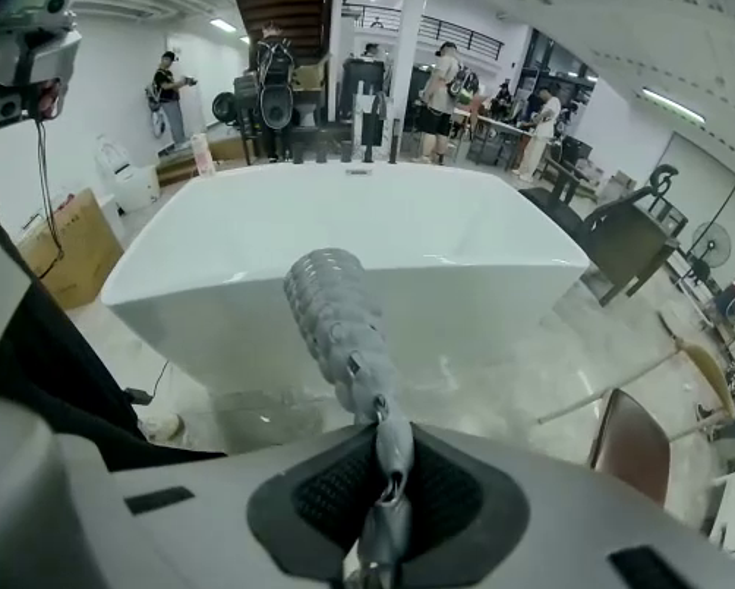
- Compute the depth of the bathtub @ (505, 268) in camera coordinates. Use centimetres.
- approx. 48.4 cm
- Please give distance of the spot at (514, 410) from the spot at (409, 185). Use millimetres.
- approx. 1098 mm
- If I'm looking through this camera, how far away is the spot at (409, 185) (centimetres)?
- approx. 95.0 cm
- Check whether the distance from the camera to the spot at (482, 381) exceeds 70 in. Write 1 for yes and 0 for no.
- 0
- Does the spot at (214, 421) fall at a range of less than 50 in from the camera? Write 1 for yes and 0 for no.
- 1
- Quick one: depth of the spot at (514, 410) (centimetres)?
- approx. 73.6 cm
